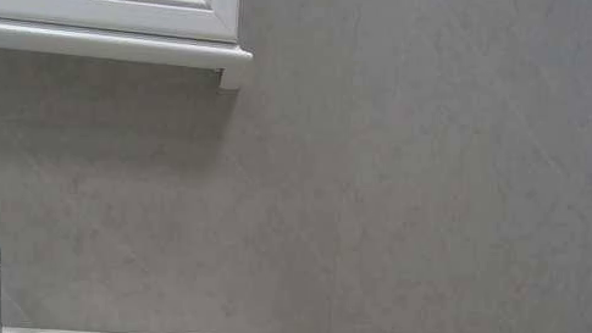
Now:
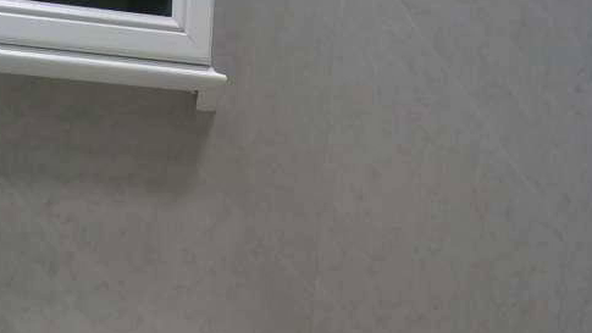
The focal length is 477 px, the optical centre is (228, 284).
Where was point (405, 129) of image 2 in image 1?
[429, 108]
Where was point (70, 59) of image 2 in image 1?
[97, 37]
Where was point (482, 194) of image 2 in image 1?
[505, 174]
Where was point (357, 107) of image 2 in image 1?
[380, 86]
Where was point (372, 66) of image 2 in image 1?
[397, 43]
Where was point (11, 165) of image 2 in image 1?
[38, 143]
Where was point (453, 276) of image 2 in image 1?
[473, 256]
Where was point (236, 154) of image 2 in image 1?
[258, 133]
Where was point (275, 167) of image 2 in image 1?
[297, 146]
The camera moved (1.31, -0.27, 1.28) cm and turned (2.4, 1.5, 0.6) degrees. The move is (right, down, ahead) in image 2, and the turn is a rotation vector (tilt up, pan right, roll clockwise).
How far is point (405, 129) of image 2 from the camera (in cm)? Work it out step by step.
In image 1: (429, 108)
Lens distortion: small
Corrected for the turn = (429, 108) rotated by (-2.4, -1.5, -0.6) degrees = (410, 130)
Shift in x = 410 - 405 = 5 px, too small to triangulate
Depth by eye ≈ 70.5 cm
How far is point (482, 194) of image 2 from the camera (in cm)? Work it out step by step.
In image 1: (505, 174)
Lens distortion: small
Corrected for the turn = (505, 174) rotated by (-2.4, -1.5, -0.6) degrees = (485, 194)
Shift in x = 485 - 482 = 3 px, too small to triangulate
Depth by eye ≈ 72.7 cm
